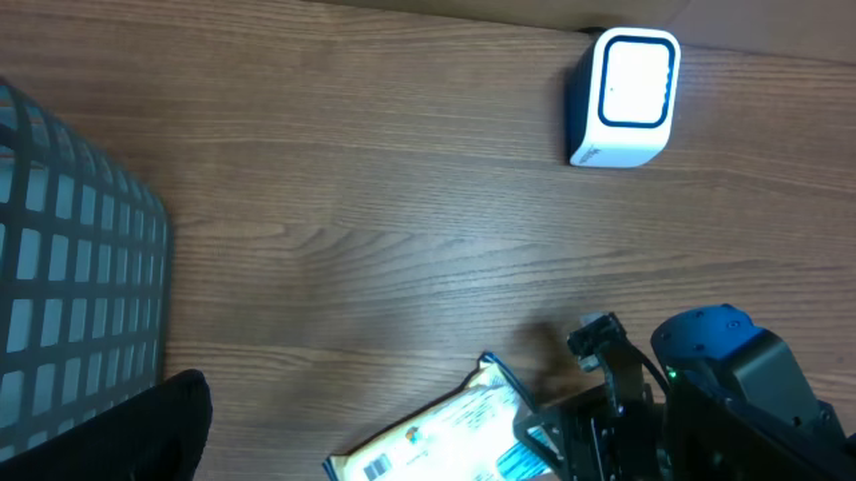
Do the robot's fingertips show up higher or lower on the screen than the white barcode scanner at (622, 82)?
Lower.
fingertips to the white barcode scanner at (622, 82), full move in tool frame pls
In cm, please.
18.5 centimeters to the right; 2.7 centimeters up; 37.2 centimeters forward.
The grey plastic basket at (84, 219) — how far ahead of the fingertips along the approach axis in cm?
17.6 centimeters.
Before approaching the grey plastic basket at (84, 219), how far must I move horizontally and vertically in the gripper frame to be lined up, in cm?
21.6 centimeters to the left; 3.4 centimeters down.
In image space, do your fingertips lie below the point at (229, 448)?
No.
